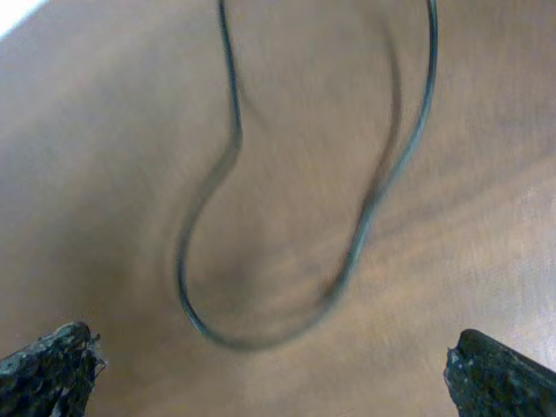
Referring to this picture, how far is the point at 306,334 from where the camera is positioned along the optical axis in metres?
0.243

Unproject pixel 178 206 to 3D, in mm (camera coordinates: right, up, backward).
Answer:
(-78, 1, -297)

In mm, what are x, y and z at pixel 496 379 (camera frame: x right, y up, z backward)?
(45, -36, -78)

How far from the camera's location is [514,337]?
0.206 metres

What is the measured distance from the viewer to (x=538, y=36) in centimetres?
23.7

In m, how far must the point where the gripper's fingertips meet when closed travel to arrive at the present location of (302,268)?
0.159

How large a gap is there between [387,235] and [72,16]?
0.394 metres

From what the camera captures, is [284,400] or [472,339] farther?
[284,400]

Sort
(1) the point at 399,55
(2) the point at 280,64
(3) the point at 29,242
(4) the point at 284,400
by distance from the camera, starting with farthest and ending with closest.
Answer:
(3) the point at 29,242 → (2) the point at 280,64 → (1) the point at 399,55 → (4) the point at 284,400

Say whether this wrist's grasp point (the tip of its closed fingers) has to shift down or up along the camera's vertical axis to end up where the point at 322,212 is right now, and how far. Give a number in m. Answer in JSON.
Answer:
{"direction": "up", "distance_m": 0.032}

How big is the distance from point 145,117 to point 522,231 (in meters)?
0.297

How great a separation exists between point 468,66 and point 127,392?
331mm

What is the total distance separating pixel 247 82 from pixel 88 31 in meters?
0.203

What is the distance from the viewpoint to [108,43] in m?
0.367

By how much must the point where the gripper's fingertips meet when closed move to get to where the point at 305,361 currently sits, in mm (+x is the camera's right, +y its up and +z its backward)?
(18, -63, -144)

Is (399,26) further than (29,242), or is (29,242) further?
(29,242)

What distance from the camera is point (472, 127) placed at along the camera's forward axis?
9.35 inches

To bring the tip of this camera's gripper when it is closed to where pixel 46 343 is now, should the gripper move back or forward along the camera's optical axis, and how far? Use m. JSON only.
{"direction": "back", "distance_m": 0.017}

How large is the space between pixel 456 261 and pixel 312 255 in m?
0.089

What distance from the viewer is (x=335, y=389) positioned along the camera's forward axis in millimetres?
230

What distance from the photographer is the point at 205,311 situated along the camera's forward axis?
27.0 centimetres

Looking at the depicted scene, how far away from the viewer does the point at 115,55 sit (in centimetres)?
36.0

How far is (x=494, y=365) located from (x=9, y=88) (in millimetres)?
495

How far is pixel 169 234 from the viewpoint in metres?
0.294

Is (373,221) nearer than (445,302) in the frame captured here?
No

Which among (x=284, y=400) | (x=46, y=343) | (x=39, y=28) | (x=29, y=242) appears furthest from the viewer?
(x=39, y=28)

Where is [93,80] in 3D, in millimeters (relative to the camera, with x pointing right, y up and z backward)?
(-180, 124, -363)
